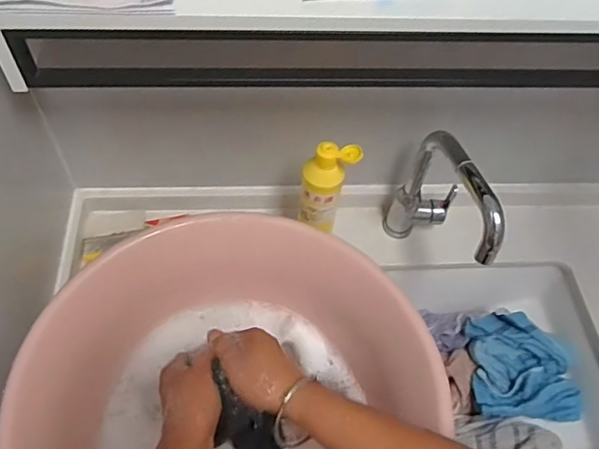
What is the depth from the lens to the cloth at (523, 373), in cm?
77.0
